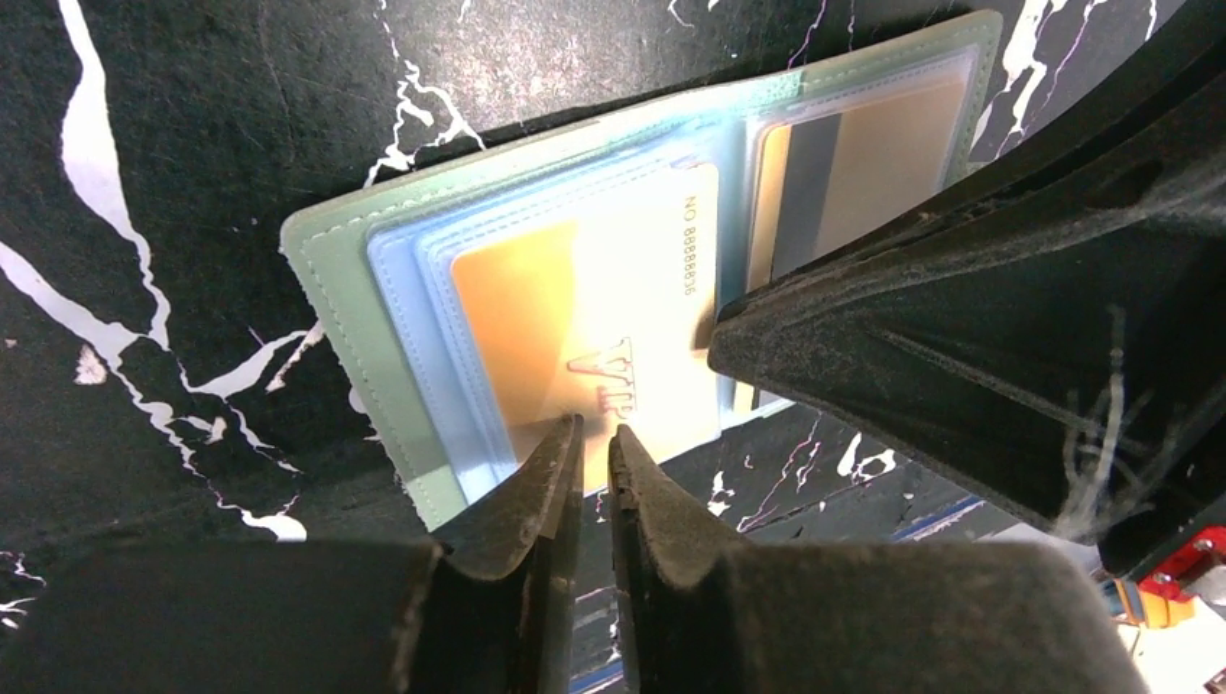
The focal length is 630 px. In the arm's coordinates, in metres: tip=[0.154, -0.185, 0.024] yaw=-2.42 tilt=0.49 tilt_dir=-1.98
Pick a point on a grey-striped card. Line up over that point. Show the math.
Grey-striped card: at (855, 161)
Where the gripper would land: (585, 418)
Error right in the picture ≈ 0.071 m
Error up in the picture ≈ 0.052 m
Picture right, in the arm's axes = (cos(yaw), sin(yaw)) = (cos(-2.42), sin(-2.42)) = (-0.751, -0.661)
Picture up, in the arm's axes = (-sin(yaw), cos(yaw)) = (0.661, -0.751)
Move = error right × picture right + error up × picture up = 0.071 × (-0.751, -0.661) + 0.052 × (0.661, -0.751) = (-0.019, -0.086) m
New position = tip + move = (0.154, -0.185) + (-0.019, -0.086) = (0.135, -0.271) m
Distance to move = √((-0.019)² + (-0.086)²) = 0.088 m
Lined up already (within 0.02 m)? 0.088 ≥ 0.02, so no
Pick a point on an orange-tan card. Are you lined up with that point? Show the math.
Orange-tan card: at (579, 320)
Where the gripper would land: (585, 418)
Error right in the picture ≈ -0.001 m
Error up in the picture ≈ 0.029 m
Picture right, in the arm's axes = (cos(yaw), sin(yaw)) = (cos(-2.42), sin(-2.42)) = (-0.751, -0.661)
Picture up, in the arm's axes = (-sin(yaw), cos(yaw)) = (0.661, -0.751)
Move = error right × picture right + error up × picture up = -0.001 × (-0.751, -0.661) + 0.029 × (0.661, -0.751) = (0.020, -0.021) m
New position = tip + move = (0.154, -0.185) + (0.020, -0.021) = (0.174, -0.206) m
Distance to move = √(0.020² + (-0.021)²) = 0.029 m
Lined up (within 0.02 m)? 0.029 ≥ 0.02, so no
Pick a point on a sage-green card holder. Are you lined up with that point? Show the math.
Sage-green card holder: at (326, 276)
Where the gripper would land: (585, 418)
Error right in the picture ≈ -0.046 m
Error up in the picture ≈ 0.049 m
Picture right, in the arm's axes = (cos(yaw), sin(yaw)) = (cos(-2.42), sin(-2.42)) = (-0.751, -0.661)
Picture up, in the arm's axes = (-sin(yaw), cos(yaw)) = (0.661, -0.751)
Move = error right × picture right + error up × picture up = -0.046 × (-0.751, -0.661) + 0.049 × (0.661, -0.751) = (0.067, -0.006) m
New position = tip + move = (0.154, -0.185) + (0.067, -0.006) = (0.221, -0.191) m
Distance to move = √(0.067² + (-0.006)²) = 0.067 m
Lined up (within 0.02 m)? 0.067 ≥ 0.02, so no
